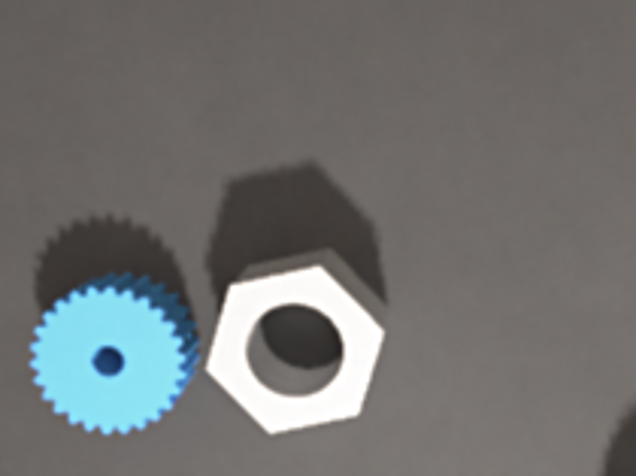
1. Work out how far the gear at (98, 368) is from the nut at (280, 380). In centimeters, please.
4.6 centimeters
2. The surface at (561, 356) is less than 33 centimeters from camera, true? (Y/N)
Y
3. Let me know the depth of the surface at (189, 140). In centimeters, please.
24.8 centimeters
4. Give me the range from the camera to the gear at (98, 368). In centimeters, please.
25.1 centimeters
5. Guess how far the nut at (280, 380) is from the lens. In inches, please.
9.7 inches
